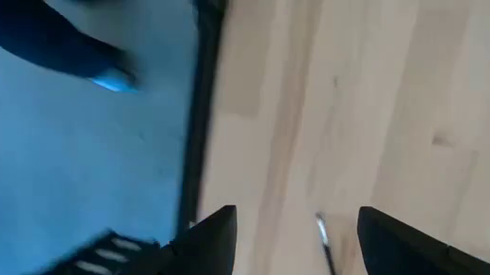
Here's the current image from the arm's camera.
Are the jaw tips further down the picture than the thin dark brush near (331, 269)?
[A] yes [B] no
[B] no
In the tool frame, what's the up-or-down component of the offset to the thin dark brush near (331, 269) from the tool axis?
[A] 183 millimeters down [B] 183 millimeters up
[A] 183 millimeters down
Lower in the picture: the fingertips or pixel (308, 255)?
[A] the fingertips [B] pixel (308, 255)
[B] pixel (308, 255)
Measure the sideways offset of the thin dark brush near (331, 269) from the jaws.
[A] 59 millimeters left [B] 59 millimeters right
[B] 59 millimeters right
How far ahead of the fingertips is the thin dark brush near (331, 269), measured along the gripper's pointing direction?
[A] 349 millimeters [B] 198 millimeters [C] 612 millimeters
[B] 198 millimeters
